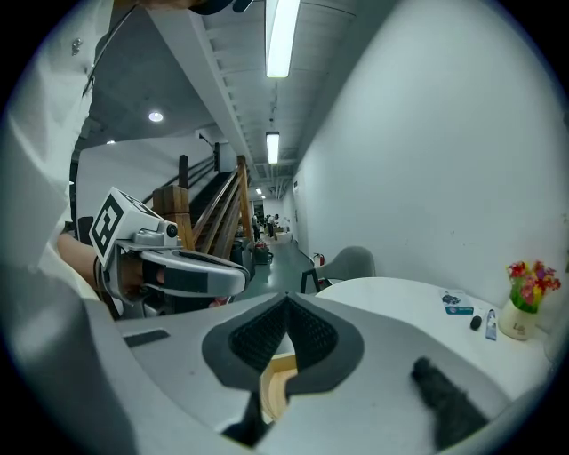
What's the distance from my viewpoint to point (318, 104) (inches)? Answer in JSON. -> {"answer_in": 53.2}
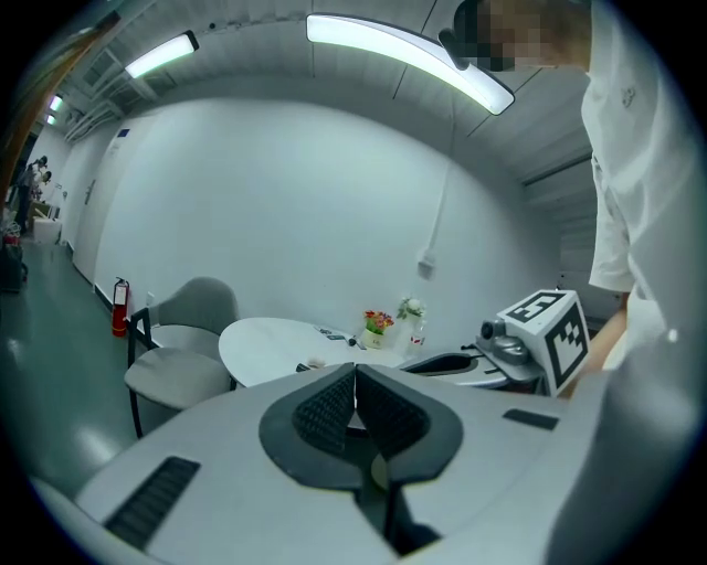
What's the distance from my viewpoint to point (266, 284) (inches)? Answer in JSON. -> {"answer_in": 34.3}
